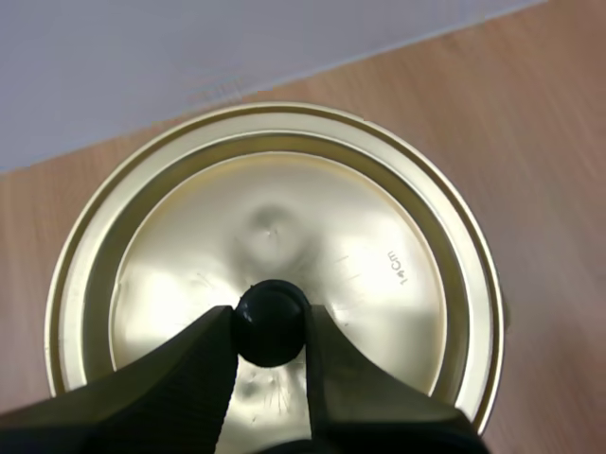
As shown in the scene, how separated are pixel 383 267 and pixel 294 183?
1.95 inches

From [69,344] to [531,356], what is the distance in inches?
10.88

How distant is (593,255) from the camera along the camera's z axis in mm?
271

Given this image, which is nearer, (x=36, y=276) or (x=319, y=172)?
(x=319, y=172)

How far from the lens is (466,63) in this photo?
320 mm

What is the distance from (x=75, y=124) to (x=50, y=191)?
0.062 metres

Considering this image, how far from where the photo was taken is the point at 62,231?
0.988 ft

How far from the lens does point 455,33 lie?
0.328 metres

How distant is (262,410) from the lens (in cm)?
13.6

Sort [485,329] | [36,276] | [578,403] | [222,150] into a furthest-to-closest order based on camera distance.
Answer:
1. [36,276]
2. [578,403]
3. [222,150]
4. [485,329]

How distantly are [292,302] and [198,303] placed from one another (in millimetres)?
43

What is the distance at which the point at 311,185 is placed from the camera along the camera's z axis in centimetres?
15.2

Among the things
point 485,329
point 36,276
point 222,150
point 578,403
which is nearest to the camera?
point 485,329

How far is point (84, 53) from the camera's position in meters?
0.338

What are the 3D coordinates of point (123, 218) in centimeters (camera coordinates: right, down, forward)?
(-7.3, -0.3, 14.4)

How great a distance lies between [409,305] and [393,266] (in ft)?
0.053

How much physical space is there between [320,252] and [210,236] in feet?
0.146

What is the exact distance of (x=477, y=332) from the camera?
0.433 ft

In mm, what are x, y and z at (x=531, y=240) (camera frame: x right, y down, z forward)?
(168, 11, 276)

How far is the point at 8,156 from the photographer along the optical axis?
1.030 ft

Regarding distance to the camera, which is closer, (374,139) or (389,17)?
(374,139)

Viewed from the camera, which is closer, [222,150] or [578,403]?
[222,150]

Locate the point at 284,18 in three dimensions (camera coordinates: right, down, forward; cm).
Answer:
(-2.2, -18.3, 32.1)
